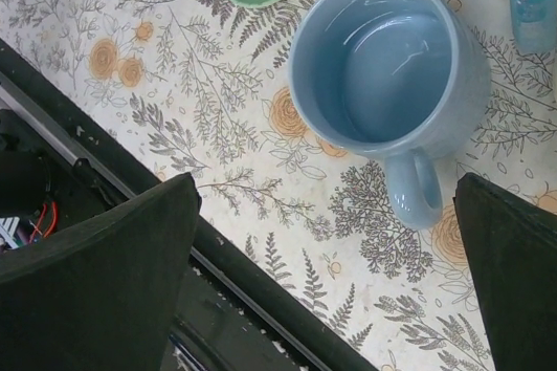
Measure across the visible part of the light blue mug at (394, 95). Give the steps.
True size ≈ 8.2 cm
Opposite edges: (341, 147), (464, 27)
Size in the image = √((464 − 341)² + (147 − 27)²) = 172 px
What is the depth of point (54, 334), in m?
0.073
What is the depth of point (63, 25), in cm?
45.9
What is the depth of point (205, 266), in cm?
36.8
